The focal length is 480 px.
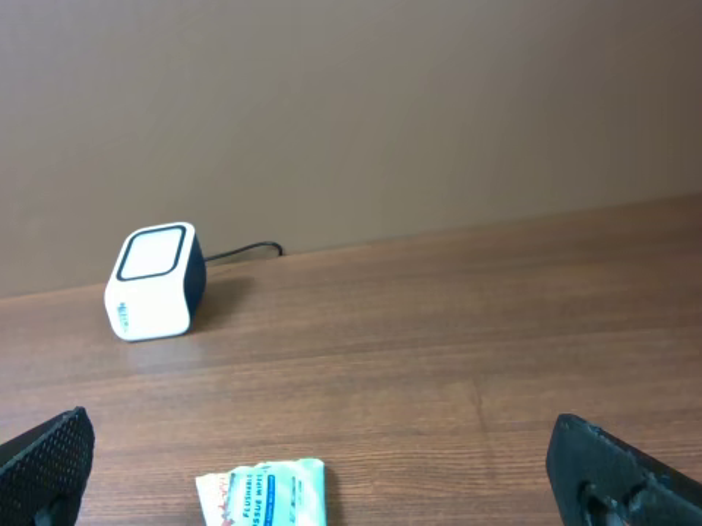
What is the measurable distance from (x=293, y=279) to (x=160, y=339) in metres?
0.17

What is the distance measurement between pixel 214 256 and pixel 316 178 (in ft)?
0.59

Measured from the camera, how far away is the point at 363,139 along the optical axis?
1.871 ft

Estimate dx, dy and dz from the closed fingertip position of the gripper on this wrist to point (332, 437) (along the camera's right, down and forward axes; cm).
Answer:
(-0.7, 9.0, 24.3)

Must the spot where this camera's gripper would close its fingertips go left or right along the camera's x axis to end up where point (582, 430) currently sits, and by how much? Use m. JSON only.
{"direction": "right", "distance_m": 0.047}

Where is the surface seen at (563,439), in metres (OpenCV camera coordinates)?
(0.040, 0.033, 0.092)

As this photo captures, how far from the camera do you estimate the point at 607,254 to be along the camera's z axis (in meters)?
0.50

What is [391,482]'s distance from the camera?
0.975 ft

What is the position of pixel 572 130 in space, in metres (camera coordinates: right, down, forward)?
(0.256, -0.154, 0.564)

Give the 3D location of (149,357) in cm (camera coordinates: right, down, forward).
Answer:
(-20.5, 9.6, 46.9)

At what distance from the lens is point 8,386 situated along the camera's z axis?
0.46 metres

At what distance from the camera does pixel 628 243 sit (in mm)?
516

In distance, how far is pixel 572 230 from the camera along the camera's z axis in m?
0.56

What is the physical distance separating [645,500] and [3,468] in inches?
3.67

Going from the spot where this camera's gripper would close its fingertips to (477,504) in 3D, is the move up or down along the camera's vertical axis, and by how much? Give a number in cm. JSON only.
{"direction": "down", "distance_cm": 10.4}

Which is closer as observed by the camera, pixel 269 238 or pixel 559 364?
pixel 559 364

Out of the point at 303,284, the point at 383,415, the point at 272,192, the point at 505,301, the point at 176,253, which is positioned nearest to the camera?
the point at 383,415

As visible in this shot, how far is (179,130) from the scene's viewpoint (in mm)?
565

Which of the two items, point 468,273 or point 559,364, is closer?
point 559,364

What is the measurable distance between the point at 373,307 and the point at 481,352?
0.13m

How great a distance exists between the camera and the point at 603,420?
1.036 feet

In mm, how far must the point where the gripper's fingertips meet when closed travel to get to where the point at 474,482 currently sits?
231

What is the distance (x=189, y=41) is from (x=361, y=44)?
0.635 feet

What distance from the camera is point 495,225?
1.995 ft

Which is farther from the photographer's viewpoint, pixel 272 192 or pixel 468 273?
pixel 272 192

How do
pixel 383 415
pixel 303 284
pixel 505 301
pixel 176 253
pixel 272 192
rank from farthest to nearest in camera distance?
pixel 272 192 > pixel 303 284 > pixel 176 253 > pixel 505 301 > pixel 383 415

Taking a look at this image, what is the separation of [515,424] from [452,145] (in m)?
0.35
